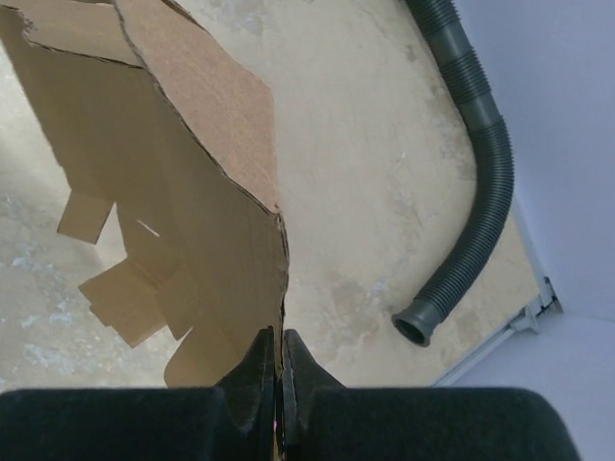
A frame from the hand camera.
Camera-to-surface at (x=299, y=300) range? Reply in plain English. The depth of the surface at (x=299, y=300) is 51.4 cm.
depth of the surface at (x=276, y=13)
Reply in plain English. The surface at (x=276, y=13) lies at roughly 50.9 cm from the camera.
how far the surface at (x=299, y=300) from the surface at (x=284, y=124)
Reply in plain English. The straight-line distance between the surface at (x=299, y=300) and the surface at (x=284, y=124) is 20.4 cm.
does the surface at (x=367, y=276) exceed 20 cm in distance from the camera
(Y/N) Y
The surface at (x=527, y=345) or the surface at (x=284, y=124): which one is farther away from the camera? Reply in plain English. Of the surface at (x=527, y=345) and the surface at (x=284, y=124), the camera is farther from the surface at (x=527, y=345).
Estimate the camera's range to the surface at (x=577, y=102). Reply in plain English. Relative to the camera, the surface at (x=577, y=102) sits at a depth of 56.0 cm.
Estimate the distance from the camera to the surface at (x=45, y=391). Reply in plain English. The distance from the camera to the surface at (x=45, y=391) is 3.4 cm.
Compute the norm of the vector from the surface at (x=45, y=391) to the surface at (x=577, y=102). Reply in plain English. The surface at (x=45, y=391) and the surface at (x=577, y=102) are 65.7 cm apart.
